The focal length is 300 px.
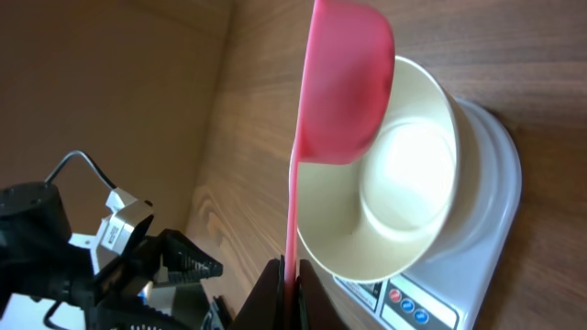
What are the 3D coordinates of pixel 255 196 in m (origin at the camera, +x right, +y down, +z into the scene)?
(-0.068, 0.063, 0.585)

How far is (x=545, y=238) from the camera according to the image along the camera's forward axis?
0.657 ft

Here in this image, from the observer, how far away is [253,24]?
722 millimetres

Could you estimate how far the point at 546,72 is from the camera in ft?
0.694

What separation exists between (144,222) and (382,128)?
0.817 ft

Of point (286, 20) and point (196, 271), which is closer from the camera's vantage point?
point (196, 271)

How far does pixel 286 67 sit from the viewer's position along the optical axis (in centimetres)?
54.8

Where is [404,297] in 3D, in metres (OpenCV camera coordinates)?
(0.101, 0.118, 0.263)

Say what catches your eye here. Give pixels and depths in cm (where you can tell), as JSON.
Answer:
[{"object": "scoop", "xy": [344, 92]}, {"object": "bowl", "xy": [403, 174], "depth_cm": 26.4}]

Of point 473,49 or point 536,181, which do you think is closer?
point 536,181

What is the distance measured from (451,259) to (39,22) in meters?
0.988

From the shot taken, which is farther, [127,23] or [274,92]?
[127,23]

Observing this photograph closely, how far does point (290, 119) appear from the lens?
51.3cm

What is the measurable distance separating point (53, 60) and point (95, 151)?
253 mm

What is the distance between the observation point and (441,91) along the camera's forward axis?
0.537 ft

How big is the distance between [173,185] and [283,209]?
0.594m

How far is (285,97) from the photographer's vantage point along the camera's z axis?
53.6cm

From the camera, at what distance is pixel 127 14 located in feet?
2.611
